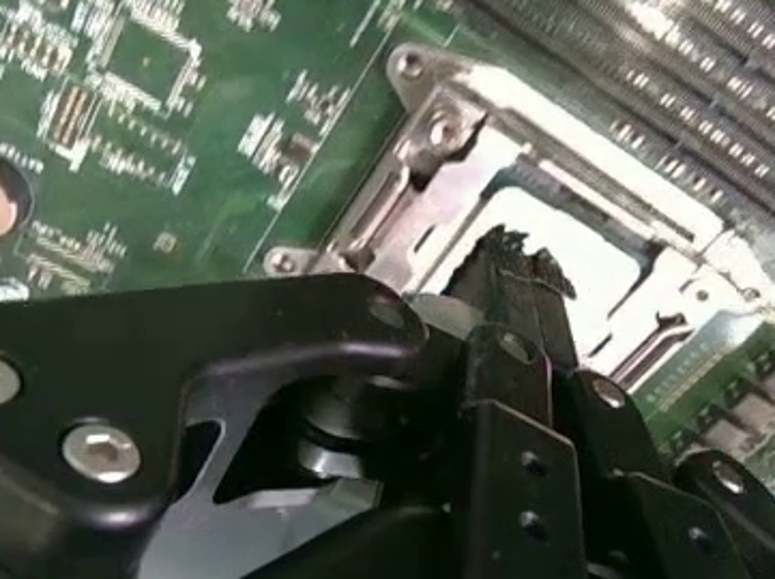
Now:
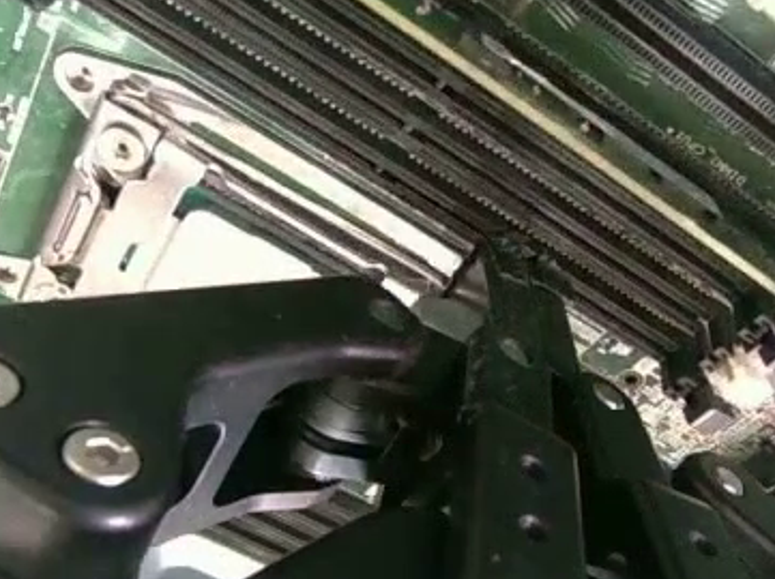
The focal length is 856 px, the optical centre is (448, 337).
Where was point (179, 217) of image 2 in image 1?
[485, 197]
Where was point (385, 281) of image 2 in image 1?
[662, 251]
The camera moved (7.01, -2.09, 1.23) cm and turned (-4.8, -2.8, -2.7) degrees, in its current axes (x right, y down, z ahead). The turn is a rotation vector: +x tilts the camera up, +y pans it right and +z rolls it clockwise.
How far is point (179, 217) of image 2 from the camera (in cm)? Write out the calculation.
In image 1: (485, 197)
Lens distortion: small
Corrected for the turn = (485, 197) rotated by (4.8, 2.8, 2.7) degrees = (536, 124)
Disparity in x = 536 - 179 = 357 px
Pixels from centre = 536 - 448 = 88 px
Depth = (focal length * move right - pixels from centre * move ahead) / disparity = (856 * 7.01 - 88 * 1.23) / 357 = (6000.56 - 108.24) / 357 = 5892.32 / 357 = 16.5 cm
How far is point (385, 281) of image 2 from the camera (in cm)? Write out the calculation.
In image 1: (662, 251)
Lens distortion: small
Corrected for the turn = (662, 251) rotated by (4.8, 2.8, 2.7) degrees = (715, 188)
Disparity in x = 715 - 385 = 330 px
Pixels from centre = 715 - 448 = 267 px
Depth = (focal length * move right - pixels from centre * move ahead) / disparity = (856 * 7.01 - 267 * 1.23) / 330 = (6000.56 - 328.41) / 330 = 5672.15 / 330 = 17.2 cm
